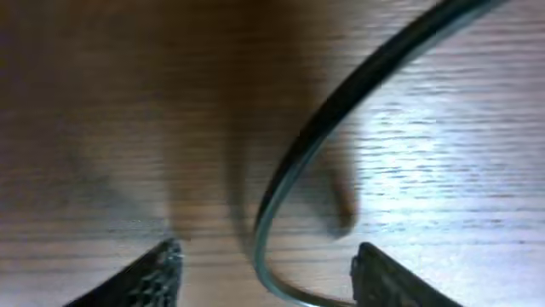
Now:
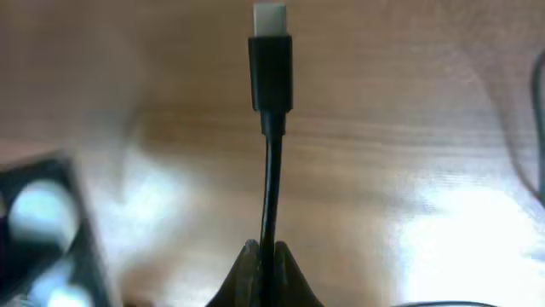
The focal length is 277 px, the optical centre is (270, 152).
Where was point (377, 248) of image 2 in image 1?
out of view
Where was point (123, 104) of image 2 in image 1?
out of view
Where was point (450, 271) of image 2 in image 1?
out of view
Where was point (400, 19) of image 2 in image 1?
out of view
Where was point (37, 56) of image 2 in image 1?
out of view
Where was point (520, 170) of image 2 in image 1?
out of view
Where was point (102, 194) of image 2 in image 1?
out of view
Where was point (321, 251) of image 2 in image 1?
out of view
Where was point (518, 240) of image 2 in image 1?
out of view
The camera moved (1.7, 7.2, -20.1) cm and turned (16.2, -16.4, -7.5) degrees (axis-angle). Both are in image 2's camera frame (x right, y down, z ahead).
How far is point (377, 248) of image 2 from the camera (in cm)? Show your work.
Match in image 1: out of view, so can't triangulate
Depth ≈ 30.4 cm
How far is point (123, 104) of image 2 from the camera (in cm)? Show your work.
Match in image 1: out of view, so can't triangulate
Depth ≈ 32.0 cm
